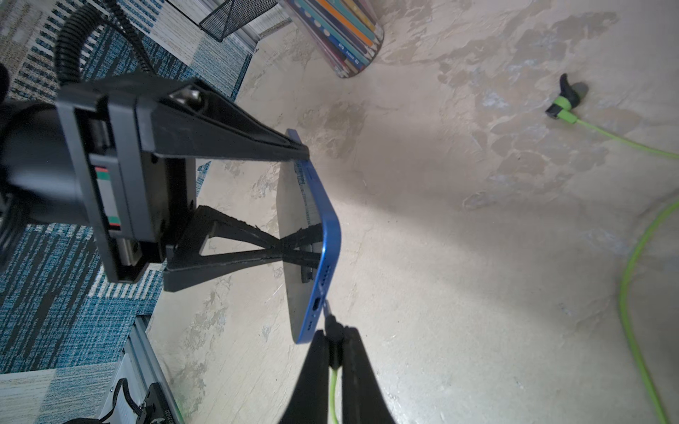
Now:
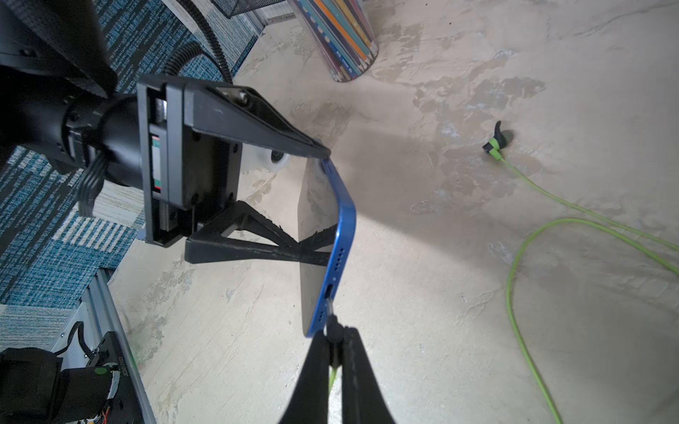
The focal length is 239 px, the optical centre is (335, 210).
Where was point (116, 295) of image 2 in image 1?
[155, 343]
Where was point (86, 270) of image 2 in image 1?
[124, 320]
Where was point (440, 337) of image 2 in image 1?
[542, 366]
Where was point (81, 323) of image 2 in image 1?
[124, 380]
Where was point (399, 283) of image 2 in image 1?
[468, 299]
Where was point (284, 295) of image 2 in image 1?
hidden
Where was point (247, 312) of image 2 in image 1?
[289, 351]
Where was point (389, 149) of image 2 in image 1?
[420, 138]
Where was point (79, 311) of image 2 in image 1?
[124, 363]
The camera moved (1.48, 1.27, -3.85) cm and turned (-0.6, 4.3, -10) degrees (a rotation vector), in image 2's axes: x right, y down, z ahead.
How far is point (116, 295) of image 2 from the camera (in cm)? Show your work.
In image 1: (155, 343)
Lens distortion: small, but non-square pixels can throw off triangulation
Estimated depth ≈ 49.9 cm
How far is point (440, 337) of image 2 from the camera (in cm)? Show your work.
In image 1: (542, 366)
Lens distortion: small, but non-square pixels can throw off triangulation
Estimated depth ≈ 20.2 cm
